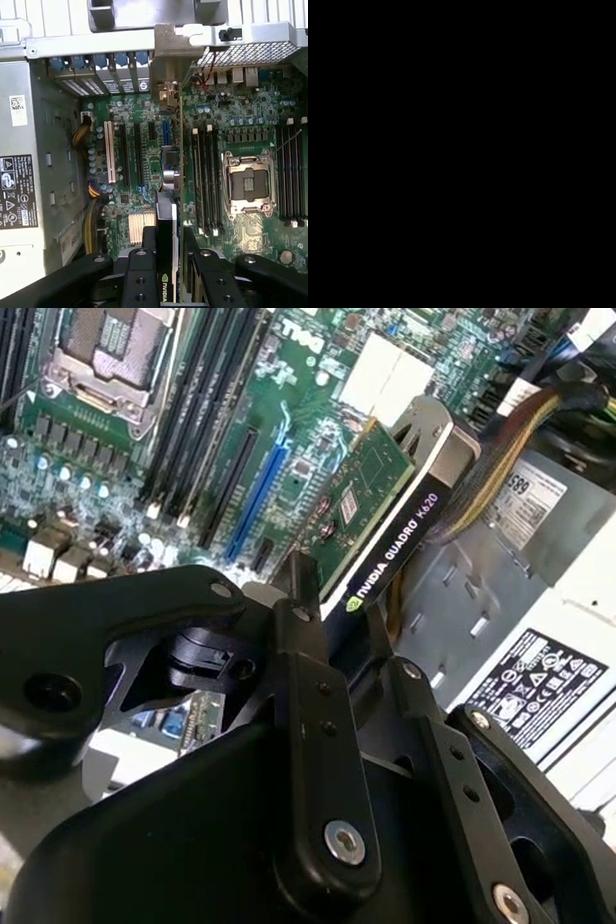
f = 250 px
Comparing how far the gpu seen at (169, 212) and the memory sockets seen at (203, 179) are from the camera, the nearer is the gpu.
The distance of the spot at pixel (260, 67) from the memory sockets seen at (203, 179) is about 172mm.
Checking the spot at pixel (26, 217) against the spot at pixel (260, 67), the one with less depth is the spot at pixel (26, 217).
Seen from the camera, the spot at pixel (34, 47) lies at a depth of 207mm.
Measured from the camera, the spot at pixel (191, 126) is 363mm away.
